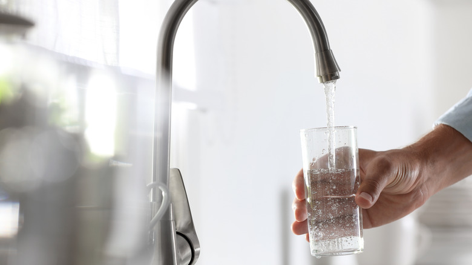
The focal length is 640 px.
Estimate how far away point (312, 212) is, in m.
0.732
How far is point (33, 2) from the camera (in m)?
0.550
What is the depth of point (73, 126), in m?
0.551
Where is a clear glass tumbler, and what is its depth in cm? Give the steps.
Position in the image: (333, 190)
Edge pixels: (328, 127), (336, 255)
Size in the image = √((336 - 328)² + (255 - 127)²) = 128 px
True size ≈ 14.3 cm
Depth = focal length × true size / size in the image = 640 × 14.3 / 128 = 71.5 cm
